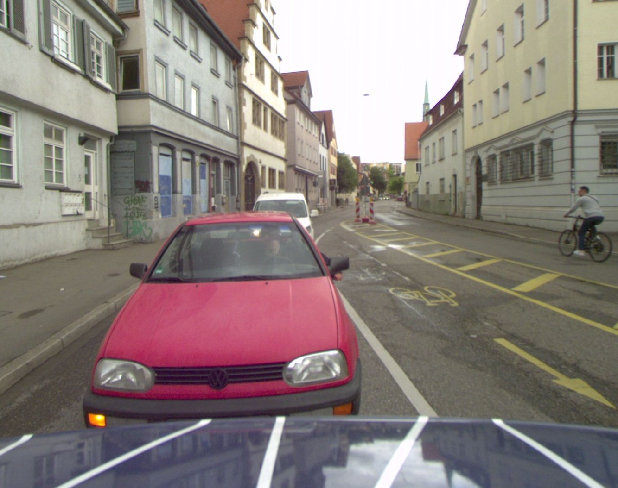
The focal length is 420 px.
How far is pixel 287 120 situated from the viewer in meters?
33.4

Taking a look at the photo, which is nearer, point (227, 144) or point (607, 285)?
point (607, 285)

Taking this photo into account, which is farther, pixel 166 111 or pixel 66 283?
pixel 166 111

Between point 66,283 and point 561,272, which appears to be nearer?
point 66,283

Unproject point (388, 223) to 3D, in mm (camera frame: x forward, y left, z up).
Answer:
(25828, -4686, 1290)

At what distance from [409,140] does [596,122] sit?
1880 inches

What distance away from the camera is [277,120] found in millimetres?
31168

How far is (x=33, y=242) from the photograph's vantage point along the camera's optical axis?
9148mm

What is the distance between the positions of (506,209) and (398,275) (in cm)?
1505

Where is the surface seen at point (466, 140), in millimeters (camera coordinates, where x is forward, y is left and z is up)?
(27198, -9923, 6727)

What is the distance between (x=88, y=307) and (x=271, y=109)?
25201mm

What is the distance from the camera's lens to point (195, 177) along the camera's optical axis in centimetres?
1742

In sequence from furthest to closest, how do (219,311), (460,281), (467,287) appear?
(460,281)
(467,287)
(219,311)

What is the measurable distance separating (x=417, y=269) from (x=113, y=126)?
1007 cm

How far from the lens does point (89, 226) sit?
12125 mm

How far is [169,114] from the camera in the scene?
14.9 metres

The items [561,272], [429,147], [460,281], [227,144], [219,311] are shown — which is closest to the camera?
[219,311]

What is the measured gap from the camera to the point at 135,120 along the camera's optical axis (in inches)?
531

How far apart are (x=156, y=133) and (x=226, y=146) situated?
7.66 metres

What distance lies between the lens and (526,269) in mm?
9939

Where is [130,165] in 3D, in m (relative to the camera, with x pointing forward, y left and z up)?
(13.81, 6.10, 2.66)

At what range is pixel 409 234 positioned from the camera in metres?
18.8

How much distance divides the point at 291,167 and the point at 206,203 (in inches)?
737
